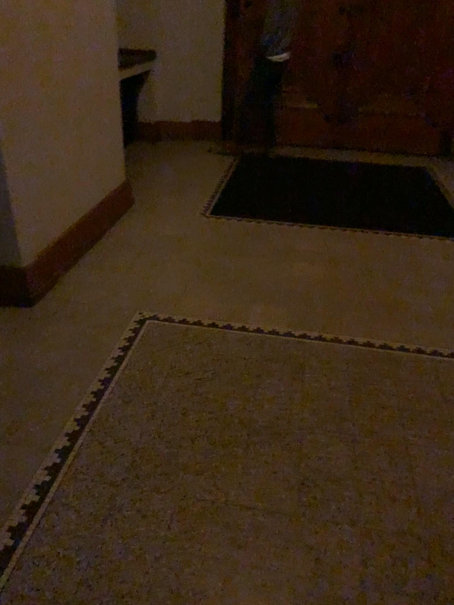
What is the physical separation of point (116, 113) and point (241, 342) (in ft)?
7.15

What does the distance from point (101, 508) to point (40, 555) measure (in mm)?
219

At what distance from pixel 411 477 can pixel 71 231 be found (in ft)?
7.61

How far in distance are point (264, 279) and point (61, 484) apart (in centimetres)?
175

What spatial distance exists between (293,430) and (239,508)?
424 millimetres

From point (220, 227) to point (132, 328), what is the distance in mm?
1459

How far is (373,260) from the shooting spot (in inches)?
133

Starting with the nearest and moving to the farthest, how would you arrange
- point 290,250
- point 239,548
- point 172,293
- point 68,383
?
1. point 239,548
2. point 68,383
3. point 172,293
4. point 290,250

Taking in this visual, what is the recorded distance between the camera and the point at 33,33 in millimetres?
2434

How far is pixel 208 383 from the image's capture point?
7.18ft

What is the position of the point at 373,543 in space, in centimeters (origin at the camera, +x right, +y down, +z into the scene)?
(46, 77, 156)

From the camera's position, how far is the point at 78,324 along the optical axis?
2537 mm

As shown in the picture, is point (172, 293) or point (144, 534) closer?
point (144, 534)

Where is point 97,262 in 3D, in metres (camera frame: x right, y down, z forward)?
(-0.81, -0.21, 3.13)

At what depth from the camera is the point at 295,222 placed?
3902 millimetres

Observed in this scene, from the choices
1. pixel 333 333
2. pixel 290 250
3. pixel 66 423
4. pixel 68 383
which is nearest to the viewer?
pixel 66 423

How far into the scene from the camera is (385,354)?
2.43m

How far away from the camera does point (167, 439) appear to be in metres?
1.89

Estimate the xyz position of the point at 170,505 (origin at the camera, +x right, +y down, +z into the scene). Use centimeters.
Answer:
(-18, 69, 164)

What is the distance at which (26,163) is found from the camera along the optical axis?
2.49 meters

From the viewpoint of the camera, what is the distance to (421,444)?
194 cm

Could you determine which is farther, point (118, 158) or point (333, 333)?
point (118, 158)
